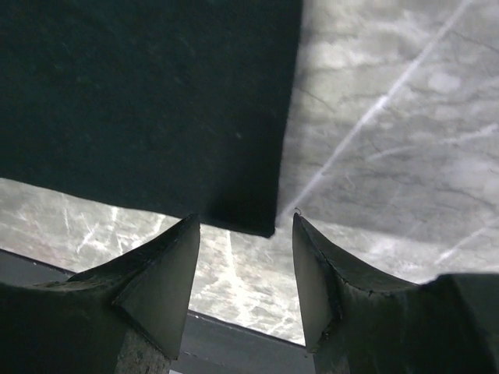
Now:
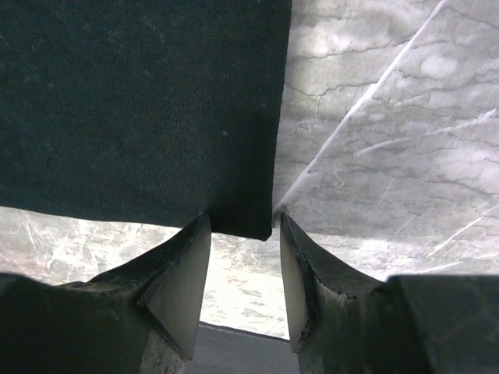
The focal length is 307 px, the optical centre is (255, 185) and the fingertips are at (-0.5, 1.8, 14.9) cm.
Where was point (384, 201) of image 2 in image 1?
[392, 206]
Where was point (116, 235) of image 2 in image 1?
[143, 224]
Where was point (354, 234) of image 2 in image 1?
[363, 237]
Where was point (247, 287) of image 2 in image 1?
[259, 285]
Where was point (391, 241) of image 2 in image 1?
[398, 247]
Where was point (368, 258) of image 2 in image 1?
[376, 262]
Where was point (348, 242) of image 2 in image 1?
[357, 245]
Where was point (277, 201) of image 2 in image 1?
[293, 200]
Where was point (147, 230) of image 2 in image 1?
[171, 221]
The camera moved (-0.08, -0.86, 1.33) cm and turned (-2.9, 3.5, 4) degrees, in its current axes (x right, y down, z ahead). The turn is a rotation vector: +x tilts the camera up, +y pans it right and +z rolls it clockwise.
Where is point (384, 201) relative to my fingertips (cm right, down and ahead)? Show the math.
Match in image 1: (392, 206)
Lens distortion: small
Without the rotation = (392, 206) rotated by (2.9, -3.5, -4) degrees = (370, 181)
Shift in y = 181 − 201 = -20 px
Pixels from centre = 181 − 185 = -4 px
Depth = (focal length × move down − pixels from centre × move ahead) ÷ shift = (307 × (-0.86) − (-4) × 1.33) ÷ (-20) = (-264.02 − (-5.32)) ÷ (-20) = -258.7 ÷ (-20) = 12.9 cm
Right of the camera = (x − centre x) × depth ÷ focal length = (384 − 255) × 12.9 ÷ 307 = 5.4 cm
Down from the camera = (y − centre y) × depth ÷ focal length = (201 − 185) × 12.9 ÷ 307 = 0.7 cm
From the fingertips = (right, down, depth) − fingertips = (5.4, 0.7, 12.9) − (-0.5, 1.8, 14.9) = (5.9, -1.1, -2.0) cm
Between the fingers? no
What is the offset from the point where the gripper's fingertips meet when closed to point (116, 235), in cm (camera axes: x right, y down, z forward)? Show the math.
Match in image 1: (143, 224)
Lens distortion: small
Without the rotation = (143, 224) rotated by (2.9, -3.5, -4) degrees = (125, 218)
Shift in y = 218 − 235 = -17 px
Pixels from centre = 218 − 185 = 33 px
Depth = (focal length × move down − pixels from centre × move ahead) ÷ shift = (307 × (-0.86) − 33 × 1.33) ÷ (-17) = (-264.02 − 43.89) ÷ (-17) = -307.91 ÷ (-17) = 18.1 cm
Right of the camera = (x − centre x) × depth ÷ focal length = (116 − 255) × 18.1 ÷ 307 = -8.2 cm
Down from the camera = (y − centre y) × depth ÷ focal length = (235 − 185) × 18.1 ÷ 307 = 2.9 cm
From the fingertips = (right, down, depth) − fingertips = (-8.2, 2.9, 18.1) − (-0.5, 1.8, 14.9) = (-7.7, 1.1, 3.2) cm
Between the fingers? no
